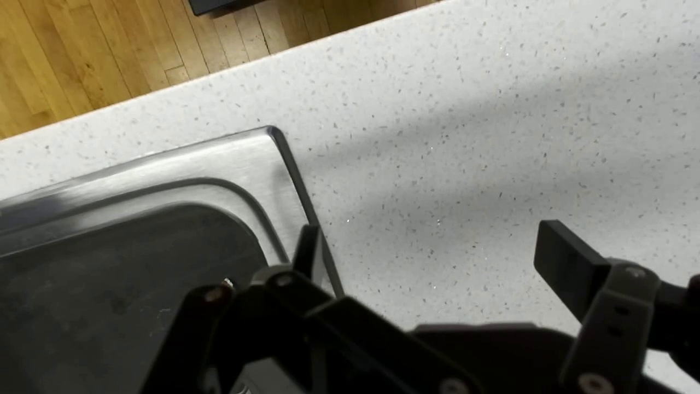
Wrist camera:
<question>Which of the counter located at x=465, y=137 and the spot at pixel x=181, y=80 is the camera farther from?</question>
<answer>That would be the spot at pixel x=181, y=80.</answer>
<question>how far is the counter located at x=465, y=137 from the spot at pixel x=181, y=80 in real life
[mm]</question>
<answer>Close to 1046 millimeters.</answer>
<question>Check if the spot at pixel x=93, y=46 is closer to camera than the spot at pixel x=55, y=239.</question>
<answer>Nope</answer>
<question>From the camera, how far is the spot at pixel x=459, y=317? [mm]</question>
<answer>The spot at pixel x=459, y=317 sits about 319 millimeters away.</answer>
<question>If you stretched a string from the spot at pixel x=93, y=46 straight to the spot at pixel x=55, y=239, how long would it be? [mm]</question>
<answer>~1022 millimeters</answer>
<question>does the spot at pixel x=420, y=56 sit further than 430 millimeters away from the lens</question>
<answer>Nope</answer>
